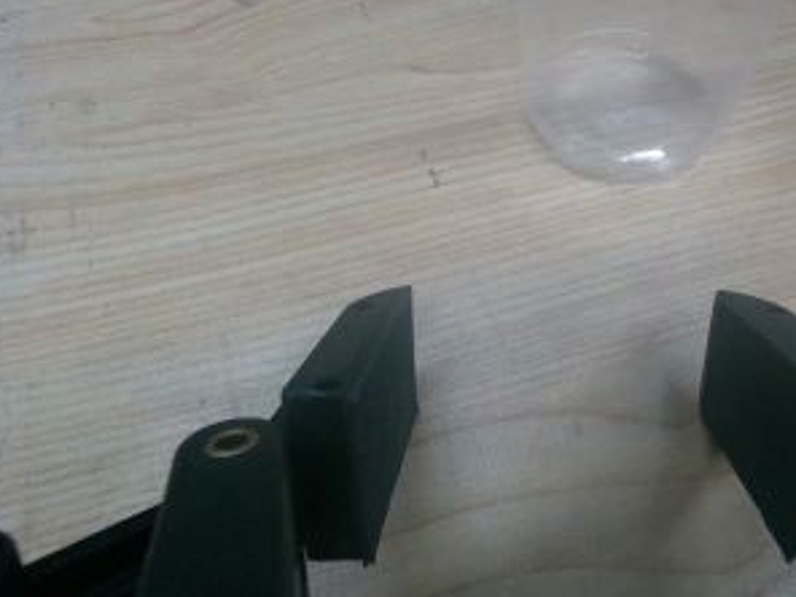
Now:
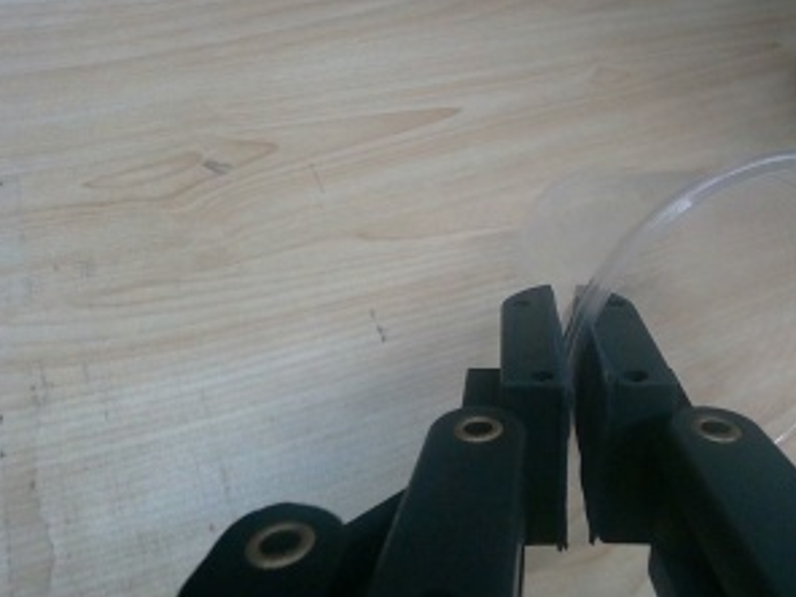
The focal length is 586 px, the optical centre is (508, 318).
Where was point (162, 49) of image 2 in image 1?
out of view
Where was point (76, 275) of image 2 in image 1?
[74, 113]
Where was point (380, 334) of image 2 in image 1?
[432, 178]
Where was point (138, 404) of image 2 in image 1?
[129, 254]
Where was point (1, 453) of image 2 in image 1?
out of view
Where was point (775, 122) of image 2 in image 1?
out of view
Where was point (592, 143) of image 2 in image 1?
out of view
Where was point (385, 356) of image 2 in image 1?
[438, 204]
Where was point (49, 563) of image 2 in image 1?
[4, 433]
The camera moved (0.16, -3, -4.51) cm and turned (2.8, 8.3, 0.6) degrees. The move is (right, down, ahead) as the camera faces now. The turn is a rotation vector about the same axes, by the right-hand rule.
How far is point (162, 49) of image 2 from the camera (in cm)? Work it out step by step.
Same point in image 1: out of view, so can't triangulate
Depth ≈ 23.3 cm
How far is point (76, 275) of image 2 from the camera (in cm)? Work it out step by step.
Same point in image 1: (74, 113)
Lens distortion: small
Without the rotation = (74, 113) rotated by (-2.8, -8.3, -0.6) degrees = (-67, 126)
Parallax in y = 126 − 275 = -149 px
Pixels from centre = 126 − 318 = -192 px
Depth = (focal length × move down − pixels from centre × move ahead) ÷ parallax = (586 × (-3) − (-192) × (-4.51)) ÷ (-149) = (-1758 − 865.92) ÷ (-149) = -2623.92 ÷ (-149) = 17.6 cm
